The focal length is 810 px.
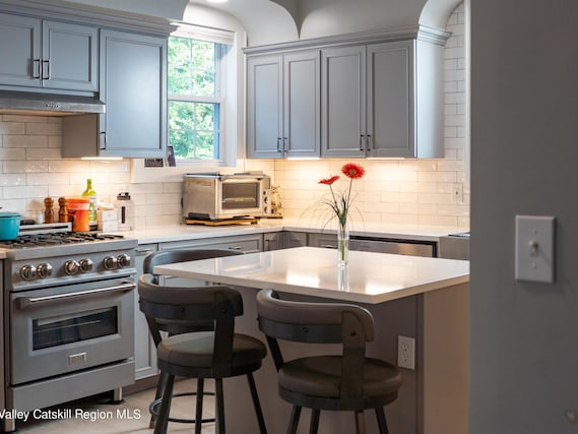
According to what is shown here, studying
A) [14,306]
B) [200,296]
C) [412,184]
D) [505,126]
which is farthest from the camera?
[412,184]

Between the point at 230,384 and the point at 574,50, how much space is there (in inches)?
105

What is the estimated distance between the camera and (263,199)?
20.5ft

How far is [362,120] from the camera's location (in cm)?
586

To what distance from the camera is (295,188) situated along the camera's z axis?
6.72 m

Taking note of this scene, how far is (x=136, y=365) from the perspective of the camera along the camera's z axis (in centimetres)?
499

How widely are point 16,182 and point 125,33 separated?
3.83 ft

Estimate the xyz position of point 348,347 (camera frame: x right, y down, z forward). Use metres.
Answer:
(0.19, 0.42, 2.62)

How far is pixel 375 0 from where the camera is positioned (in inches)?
229

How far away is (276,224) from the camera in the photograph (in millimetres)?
6159

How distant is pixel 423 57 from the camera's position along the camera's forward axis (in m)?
5.68

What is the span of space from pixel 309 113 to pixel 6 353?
2912 millimetres

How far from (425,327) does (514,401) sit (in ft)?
5.12

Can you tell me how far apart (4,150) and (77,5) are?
100 cm

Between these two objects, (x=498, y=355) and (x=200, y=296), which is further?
(x=200, y=296)

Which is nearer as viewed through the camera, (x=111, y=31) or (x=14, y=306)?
(x=14, y=306)

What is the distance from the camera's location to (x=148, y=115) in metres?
5.35

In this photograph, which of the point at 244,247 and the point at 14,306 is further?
the point at 244,247

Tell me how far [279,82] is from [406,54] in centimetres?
111

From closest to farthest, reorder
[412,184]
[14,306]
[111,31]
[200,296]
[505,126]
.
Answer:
[505,126] < [200,296] < [14,306] < [111,31] < [412,184]

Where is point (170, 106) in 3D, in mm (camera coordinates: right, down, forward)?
(-903, -841, 6166)

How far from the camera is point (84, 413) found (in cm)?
468

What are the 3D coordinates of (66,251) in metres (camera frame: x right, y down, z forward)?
(-1.21, 0.19, 4.42)
